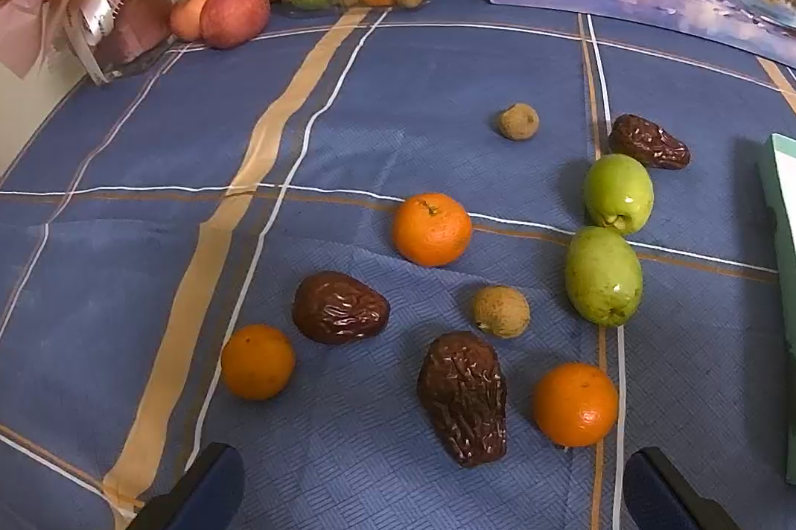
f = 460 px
Find the true width of the small tan fruit at (x=498, y=307). (in inches)
=> approx. 1.0 in
To pick up the brown date at (x=333, y=310), how wide is it across, in inches?
=> approx. 1.7 in
Using depth, how far is the small tan fruit at (x=498, y=307) from the brown date at (x=333, y=310), in inches?
=> approx. 2.9 in
